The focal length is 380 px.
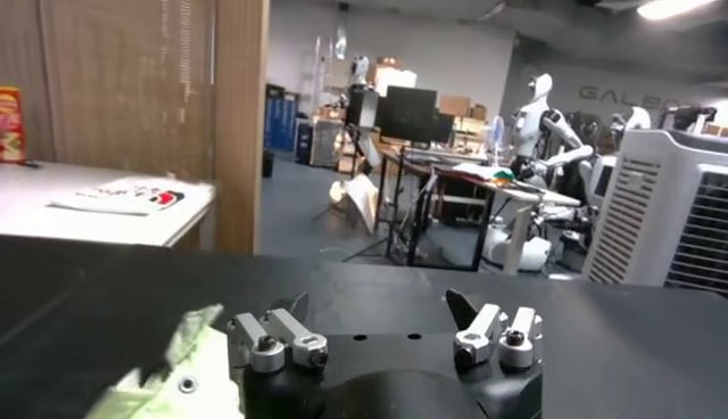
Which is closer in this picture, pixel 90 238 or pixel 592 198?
pixel 90 238

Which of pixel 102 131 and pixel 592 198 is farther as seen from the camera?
pixel 592 198

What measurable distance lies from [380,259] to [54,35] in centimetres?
212.9

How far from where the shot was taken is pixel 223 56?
1227 millimetres

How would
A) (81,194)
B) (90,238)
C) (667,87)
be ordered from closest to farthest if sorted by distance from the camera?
(90,238), (81,194), (667,87)

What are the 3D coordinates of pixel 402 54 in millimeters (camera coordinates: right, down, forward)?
(715, -2961, 7078)

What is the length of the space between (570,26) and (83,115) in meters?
7.881

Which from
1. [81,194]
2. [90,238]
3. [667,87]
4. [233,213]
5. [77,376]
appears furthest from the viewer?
[667,87]

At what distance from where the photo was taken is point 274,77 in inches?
280.54

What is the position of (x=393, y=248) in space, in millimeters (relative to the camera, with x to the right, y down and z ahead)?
(208, 278, 2728)

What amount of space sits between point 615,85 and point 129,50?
8122 mm

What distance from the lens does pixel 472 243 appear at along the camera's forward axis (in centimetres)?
351.4

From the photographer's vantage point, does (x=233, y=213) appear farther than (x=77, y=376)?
Yes

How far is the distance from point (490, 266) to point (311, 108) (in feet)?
17.816

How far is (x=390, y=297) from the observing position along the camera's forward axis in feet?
1.907

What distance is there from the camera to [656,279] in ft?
4.046

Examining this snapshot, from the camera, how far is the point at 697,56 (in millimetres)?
6545

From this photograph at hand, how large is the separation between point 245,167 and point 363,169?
3.040 m

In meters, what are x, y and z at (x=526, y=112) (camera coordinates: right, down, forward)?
(1.222, -0.741, 2.813)

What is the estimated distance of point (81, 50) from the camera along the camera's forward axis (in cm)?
115.8

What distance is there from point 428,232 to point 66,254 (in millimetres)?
3259

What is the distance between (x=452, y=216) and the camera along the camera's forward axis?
4.149 metres

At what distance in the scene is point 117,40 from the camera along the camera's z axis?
118.0 cm
